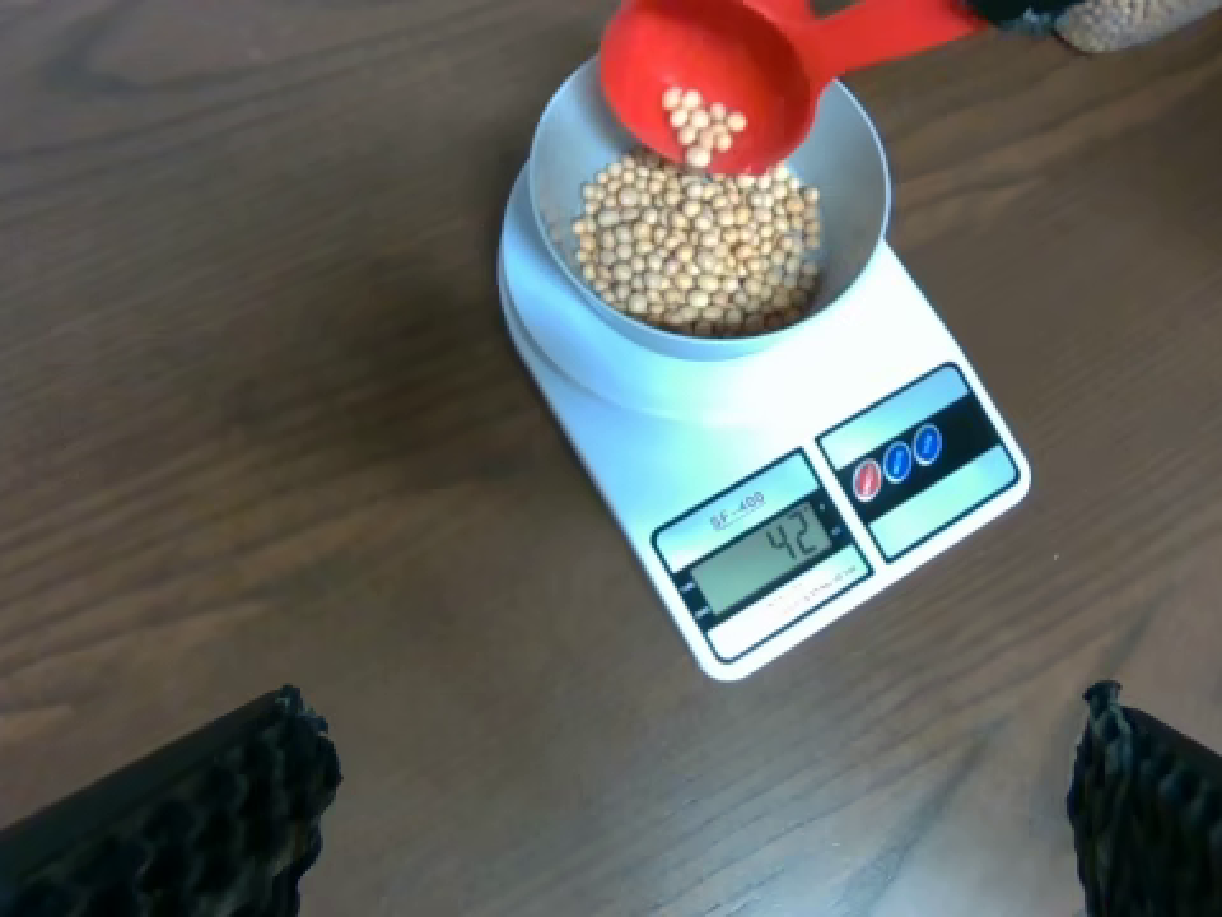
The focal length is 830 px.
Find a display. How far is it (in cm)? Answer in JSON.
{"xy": [790, 538], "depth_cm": 31.1}
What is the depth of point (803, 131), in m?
0.243
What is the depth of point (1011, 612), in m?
0.329
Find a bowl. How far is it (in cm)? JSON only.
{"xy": [841, 164], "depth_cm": 30.0}
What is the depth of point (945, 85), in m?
0.394
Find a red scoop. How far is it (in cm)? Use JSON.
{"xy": [749, 52], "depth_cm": 23.9}
